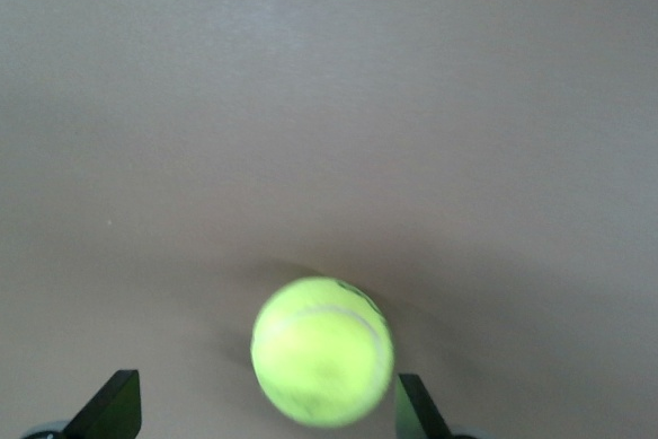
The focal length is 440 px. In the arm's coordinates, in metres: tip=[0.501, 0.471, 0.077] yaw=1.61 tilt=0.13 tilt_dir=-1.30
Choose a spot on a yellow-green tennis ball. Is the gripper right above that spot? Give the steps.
Yellow-green tennis ball: at (321, 349)
Going straight down, the gripper lands at: (283, 348)
Error right in the picture ≈ 0.017 m
Error up in the picture ≈ 0.001 m
Picture right, in the arm's axes = (cos(yaw), sin(yaw)) = (cos(1.61), sin(1.61)) = (-0.039, 0.999)
Picture up, in the arm's axes = (-sin(yaw), cos(yaw)) = (-0.999, -0.039)
Move = error right × picture right + error up × picture up = 0.017 × (-0.039, 0.999) + 0.001 × (-0.999, -0.039) = (-0.002, 0.017) m
New position = tip + move = (0.501, 0.471) + (-0.002, 0.017) = (0.499, 0.488) m
Length of the move = √((-0.002)² + 0.017²) = 0.017 m
Lined up (within 0.02 m)? 0.017 < 0.02, so yes
